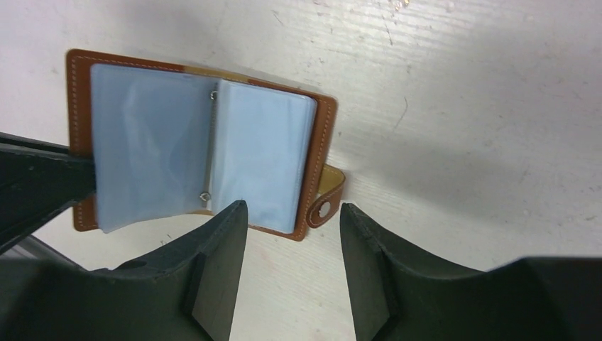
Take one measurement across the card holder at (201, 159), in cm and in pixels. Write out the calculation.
Physical span ≈ 14.4 cm
Edge pixels: (70, 139), (326, 150)
Apparent span = √((326 − 70)² + (150 − 139)²) = 256 px
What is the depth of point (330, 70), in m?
0.181
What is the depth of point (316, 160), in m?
0.198
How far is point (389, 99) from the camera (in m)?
0.173
